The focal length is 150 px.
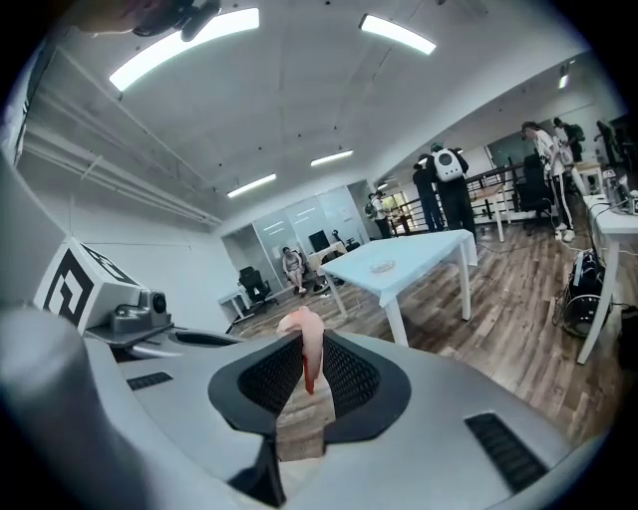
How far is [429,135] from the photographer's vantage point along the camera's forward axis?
7.430 ft

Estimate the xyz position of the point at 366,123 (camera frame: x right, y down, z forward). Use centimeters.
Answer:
(135.7, -377.0, 332.5)

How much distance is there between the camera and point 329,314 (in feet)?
6.67

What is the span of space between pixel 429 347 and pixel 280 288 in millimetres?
3946

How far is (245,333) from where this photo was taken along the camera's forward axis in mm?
2473

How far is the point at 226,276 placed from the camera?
12.226ft

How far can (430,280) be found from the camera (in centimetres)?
165.9

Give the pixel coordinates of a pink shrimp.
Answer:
[307,343]

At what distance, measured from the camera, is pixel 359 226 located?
15.008 feet

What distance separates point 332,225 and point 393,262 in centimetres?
373.5

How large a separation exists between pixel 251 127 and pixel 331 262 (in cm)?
303.6

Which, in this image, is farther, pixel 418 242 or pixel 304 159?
pixel 304 159

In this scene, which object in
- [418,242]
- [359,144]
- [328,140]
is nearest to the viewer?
[418,242]

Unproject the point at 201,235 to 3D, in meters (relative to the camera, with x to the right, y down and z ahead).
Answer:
(-2.921, -0.533, 3.239)

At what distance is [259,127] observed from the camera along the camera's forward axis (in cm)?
236.1

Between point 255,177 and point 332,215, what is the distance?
2477mm

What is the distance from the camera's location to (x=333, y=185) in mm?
4383

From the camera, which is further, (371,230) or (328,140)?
(371,230)
